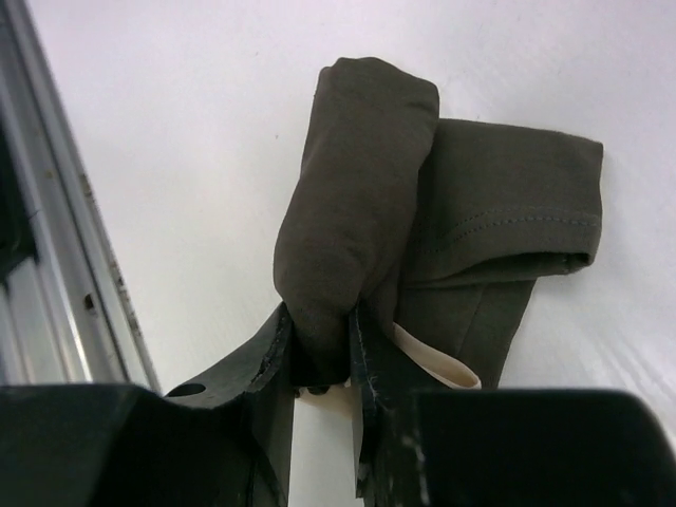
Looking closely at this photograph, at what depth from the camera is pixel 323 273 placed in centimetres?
12.2

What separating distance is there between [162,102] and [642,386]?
25.1cm

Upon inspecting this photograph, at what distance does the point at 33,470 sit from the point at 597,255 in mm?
159

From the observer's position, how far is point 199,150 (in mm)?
213

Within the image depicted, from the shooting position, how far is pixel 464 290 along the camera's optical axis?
152mm

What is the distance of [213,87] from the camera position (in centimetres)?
21.6

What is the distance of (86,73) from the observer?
9.99 inches

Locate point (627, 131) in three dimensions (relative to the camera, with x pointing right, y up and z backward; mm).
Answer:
(102, 44, -146)

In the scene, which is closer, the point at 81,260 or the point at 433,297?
the point at 433,297

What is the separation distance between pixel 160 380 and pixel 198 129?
0.417ft

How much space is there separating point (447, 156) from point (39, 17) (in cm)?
30.0

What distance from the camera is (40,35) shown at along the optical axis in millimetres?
276

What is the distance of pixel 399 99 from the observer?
0.15 metres

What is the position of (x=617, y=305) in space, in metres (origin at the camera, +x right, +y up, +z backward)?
(0.093, -0.017, -0.139)

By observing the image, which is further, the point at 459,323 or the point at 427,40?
the point at 427,40

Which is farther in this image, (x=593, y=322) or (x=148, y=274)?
(x=148, y=274)

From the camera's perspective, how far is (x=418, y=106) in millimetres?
149

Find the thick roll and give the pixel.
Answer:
[360,181]
